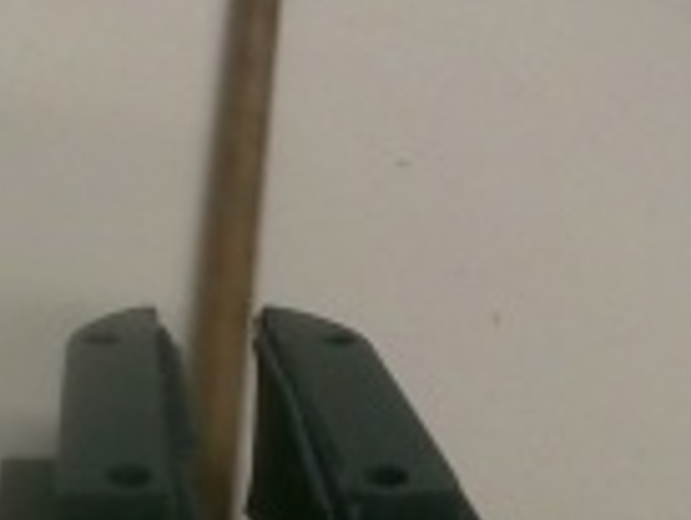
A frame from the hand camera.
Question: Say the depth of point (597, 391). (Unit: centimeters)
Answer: 17.4 centimeters

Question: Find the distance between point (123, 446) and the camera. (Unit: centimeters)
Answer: 7.6 centimeters

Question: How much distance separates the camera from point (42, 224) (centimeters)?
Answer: 12.3 centimeters

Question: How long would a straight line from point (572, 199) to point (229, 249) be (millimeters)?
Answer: 82 millimeters

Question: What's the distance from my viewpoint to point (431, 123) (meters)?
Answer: 0.184 meters

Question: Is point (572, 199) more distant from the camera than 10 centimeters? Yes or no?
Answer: yes

